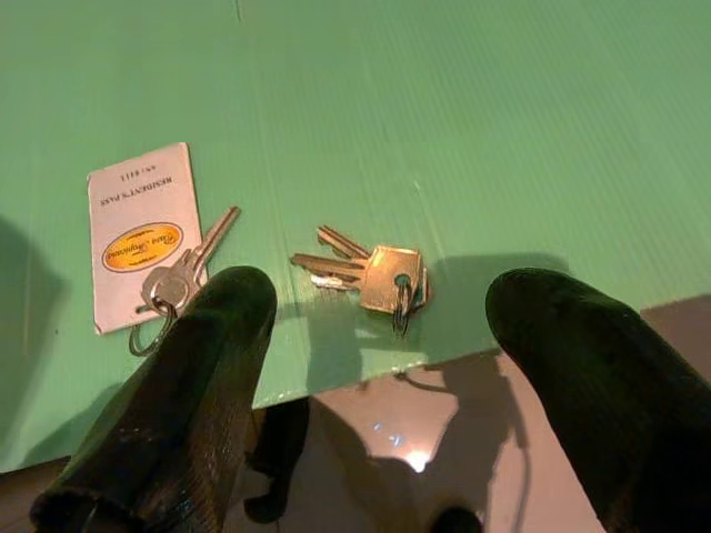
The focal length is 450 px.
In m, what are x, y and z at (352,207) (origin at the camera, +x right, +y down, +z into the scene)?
(-0.002, -0.024, 0.190)

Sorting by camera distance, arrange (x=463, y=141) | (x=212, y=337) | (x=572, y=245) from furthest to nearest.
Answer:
1. (x=463, y=141)
2. (x=572, y=245)
3. (x=212, y=337)

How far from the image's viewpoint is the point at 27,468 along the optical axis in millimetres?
178

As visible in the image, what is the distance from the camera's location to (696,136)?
0.556ft

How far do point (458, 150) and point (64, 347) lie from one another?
191 mm

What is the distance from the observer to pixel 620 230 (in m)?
0.166

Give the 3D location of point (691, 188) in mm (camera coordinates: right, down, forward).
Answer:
(124, -28, 164)

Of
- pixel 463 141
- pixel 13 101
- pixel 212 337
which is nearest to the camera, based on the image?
pixel 212 337

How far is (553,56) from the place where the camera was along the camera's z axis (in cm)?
19.4

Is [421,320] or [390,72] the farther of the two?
[390,72]

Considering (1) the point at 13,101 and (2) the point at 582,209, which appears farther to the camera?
(1) the point at 13,101

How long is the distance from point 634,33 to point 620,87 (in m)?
0.027

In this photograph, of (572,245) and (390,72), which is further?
(390,72)

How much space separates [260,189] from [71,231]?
0.095 meters

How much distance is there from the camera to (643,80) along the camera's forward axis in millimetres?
181

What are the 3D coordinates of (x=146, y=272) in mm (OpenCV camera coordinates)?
(-93, 4, 195)

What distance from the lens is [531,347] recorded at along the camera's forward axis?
0.270 ft

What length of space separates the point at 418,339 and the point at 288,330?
0.052 meters

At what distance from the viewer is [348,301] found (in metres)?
0.179

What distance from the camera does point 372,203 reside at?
0.621 feet

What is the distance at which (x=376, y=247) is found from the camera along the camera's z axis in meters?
0.182

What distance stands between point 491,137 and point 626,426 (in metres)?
0.149

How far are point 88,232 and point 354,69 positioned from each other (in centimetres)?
14.8
